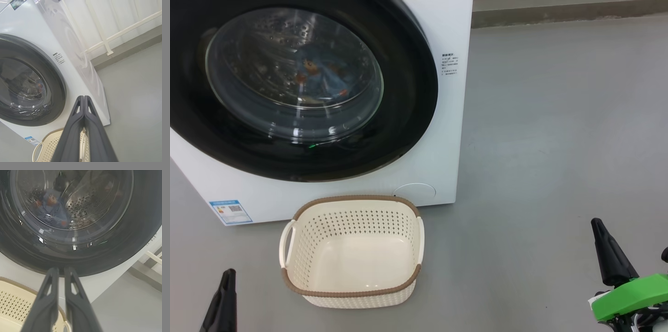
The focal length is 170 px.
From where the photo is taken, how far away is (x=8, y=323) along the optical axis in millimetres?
568

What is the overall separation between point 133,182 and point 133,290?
1154mm

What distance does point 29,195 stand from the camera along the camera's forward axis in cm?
43.4

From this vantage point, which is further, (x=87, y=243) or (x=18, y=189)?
(x=87, y=243)

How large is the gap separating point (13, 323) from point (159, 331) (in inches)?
40.00

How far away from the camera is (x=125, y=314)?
1091mm

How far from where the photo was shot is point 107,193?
0.453 m

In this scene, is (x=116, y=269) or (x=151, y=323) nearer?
(x=116, y=269)

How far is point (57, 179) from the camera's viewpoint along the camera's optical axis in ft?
1.399

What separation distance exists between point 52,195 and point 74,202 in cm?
6.4

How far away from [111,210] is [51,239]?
185mm

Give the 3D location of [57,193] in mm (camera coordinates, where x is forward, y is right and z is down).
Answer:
(447, -61, -148)

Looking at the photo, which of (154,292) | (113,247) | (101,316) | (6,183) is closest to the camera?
(6,183)

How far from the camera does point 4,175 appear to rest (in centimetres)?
37.9

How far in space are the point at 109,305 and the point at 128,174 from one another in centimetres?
81.4

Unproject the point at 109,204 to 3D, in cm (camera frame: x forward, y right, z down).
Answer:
(46.8, 7.5, -12.2)

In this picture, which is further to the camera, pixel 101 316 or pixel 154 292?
pixel 154 292

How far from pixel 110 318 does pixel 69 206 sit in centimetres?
71.8

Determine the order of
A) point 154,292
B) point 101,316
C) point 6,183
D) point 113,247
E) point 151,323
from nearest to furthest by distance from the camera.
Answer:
1. point 6,183
2. point 113,247
3. point 101,316
4. point 151,323
5. point 154,292

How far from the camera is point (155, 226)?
45.5cm

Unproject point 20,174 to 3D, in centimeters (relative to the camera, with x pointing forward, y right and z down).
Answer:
(40.1, -14.4, -18.2)

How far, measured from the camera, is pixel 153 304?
1457 mm

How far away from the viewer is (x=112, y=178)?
1.406 feet
